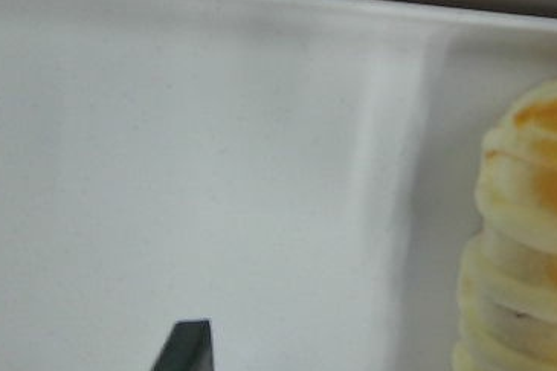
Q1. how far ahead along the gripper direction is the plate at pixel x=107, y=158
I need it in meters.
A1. Roughly 0.038 meters

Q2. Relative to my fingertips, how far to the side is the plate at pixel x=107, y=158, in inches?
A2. Left 3.1 inches

